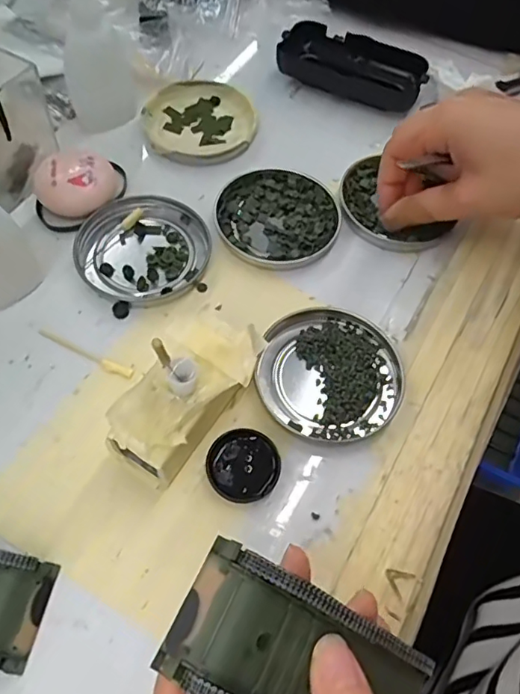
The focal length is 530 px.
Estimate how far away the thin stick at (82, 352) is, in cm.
29.0
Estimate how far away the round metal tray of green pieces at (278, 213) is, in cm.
34.2
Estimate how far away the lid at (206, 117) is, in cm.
38.3
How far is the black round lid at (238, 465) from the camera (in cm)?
26.4
